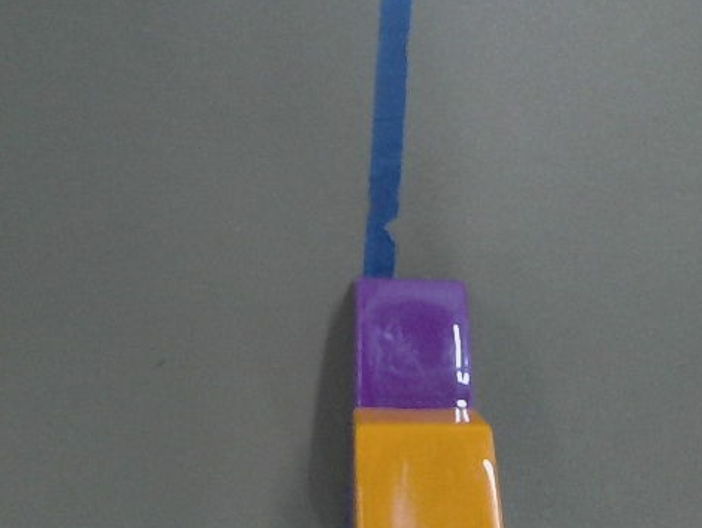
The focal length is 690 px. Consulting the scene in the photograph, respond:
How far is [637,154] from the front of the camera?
21.5 cm

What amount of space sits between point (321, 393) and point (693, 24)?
0.541 feet

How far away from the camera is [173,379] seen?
0.697ft

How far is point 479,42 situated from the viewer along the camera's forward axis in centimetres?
21.3

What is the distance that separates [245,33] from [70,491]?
0.149 m

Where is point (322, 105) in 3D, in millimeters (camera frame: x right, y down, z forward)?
(-9, -49, 212)

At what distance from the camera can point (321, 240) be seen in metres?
0.213

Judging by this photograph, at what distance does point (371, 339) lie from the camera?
185 millimetres

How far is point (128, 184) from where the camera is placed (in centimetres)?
21.1

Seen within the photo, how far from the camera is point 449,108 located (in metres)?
0.213

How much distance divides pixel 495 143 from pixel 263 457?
0.395 ft

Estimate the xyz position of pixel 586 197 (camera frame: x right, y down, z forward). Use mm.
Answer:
(74, -21, 215)

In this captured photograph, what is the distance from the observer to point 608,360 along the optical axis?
0.216 m

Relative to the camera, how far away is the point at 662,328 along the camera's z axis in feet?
0.709

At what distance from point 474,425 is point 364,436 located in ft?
0.083

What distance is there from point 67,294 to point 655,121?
0.623 ft

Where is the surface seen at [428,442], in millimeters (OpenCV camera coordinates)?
(18, 40, 158)
